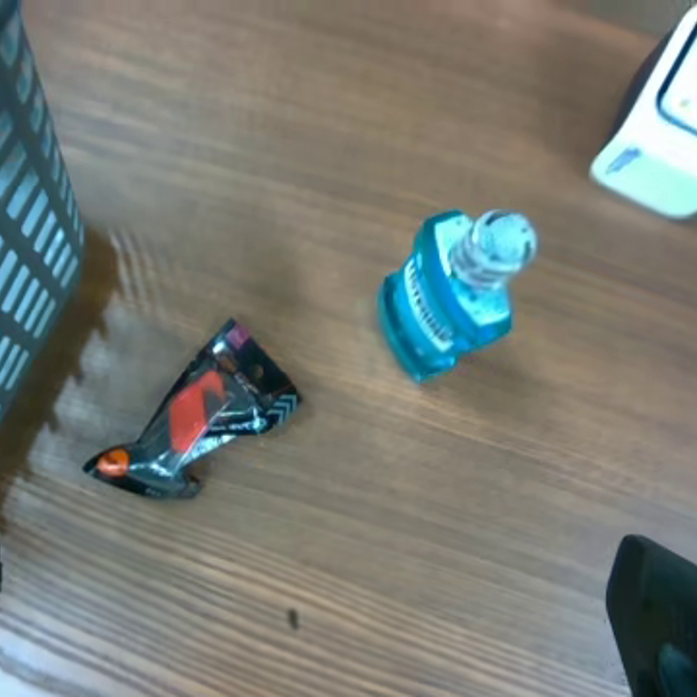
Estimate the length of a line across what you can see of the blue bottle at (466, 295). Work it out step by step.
Physical size ≈ 7.2 cm
Edges: (409, 257), (512, 326)
Apparent size = √((512 - 409)² + (326 - 257)²) = 124 px
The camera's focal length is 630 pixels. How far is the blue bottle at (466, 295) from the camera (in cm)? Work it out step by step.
Distance from the camera = focal length × physical size / apparent size = 630 × 7.2 / 124 = 36.6 cm
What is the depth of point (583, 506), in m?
0.442
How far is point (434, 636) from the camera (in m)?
0.415
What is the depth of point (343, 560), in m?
0.422
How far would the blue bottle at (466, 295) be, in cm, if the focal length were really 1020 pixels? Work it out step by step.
Distance from the camera = focal length × physical size / apparent size = 1020 × 7.2 / 124 = 59.2 cm
